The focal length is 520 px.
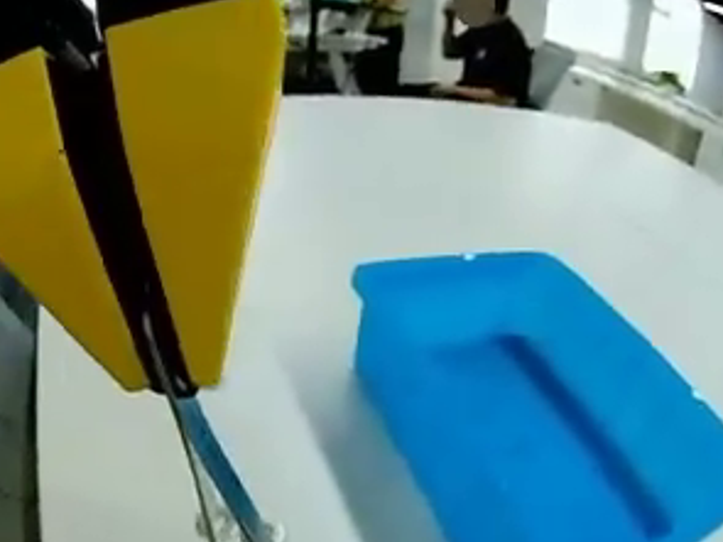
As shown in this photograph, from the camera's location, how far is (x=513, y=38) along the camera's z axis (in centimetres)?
197.3

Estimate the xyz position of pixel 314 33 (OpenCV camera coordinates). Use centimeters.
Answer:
(-13.9, -89.2, 179.2)

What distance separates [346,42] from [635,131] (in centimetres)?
207.0

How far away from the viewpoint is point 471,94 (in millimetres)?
2028

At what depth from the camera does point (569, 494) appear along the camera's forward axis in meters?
0.197

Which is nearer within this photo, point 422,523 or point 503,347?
point 422,523

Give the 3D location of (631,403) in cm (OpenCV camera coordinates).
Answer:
(12.9, 5.6, 21.6)

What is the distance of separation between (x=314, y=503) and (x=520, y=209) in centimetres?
38.0

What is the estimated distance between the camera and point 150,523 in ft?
0.522

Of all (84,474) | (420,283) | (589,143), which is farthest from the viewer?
(589,143)

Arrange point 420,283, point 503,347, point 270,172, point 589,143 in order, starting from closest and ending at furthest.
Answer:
point 420,283 → point 503,347 → point 270,172 → point 589,143

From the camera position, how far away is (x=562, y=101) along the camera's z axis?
117.37 inches

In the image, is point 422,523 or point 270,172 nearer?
point 422,523

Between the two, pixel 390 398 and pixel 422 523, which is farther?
pixel 390 398

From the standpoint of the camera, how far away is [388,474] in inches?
7.82

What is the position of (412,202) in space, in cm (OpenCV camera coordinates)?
(4.6, -6.0, 45.3)

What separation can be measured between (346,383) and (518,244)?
0.231m

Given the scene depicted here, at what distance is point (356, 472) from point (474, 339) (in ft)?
0.363

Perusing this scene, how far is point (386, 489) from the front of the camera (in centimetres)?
19.1

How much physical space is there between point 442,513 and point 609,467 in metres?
0.094

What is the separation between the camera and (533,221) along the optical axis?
0.464 metres

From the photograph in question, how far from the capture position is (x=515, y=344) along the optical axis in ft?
0.922

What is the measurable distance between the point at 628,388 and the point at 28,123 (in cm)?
24.6
